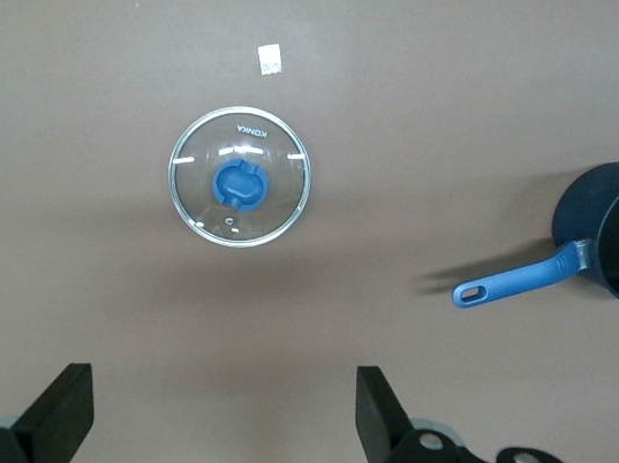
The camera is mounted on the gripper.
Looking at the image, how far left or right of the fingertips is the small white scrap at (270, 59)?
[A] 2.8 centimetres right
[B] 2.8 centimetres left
[A]

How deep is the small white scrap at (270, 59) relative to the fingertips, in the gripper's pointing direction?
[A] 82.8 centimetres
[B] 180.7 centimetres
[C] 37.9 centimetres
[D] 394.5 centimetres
[C]

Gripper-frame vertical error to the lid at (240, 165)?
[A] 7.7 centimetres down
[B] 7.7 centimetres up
[B]

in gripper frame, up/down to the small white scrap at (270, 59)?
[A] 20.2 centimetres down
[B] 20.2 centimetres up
[B]

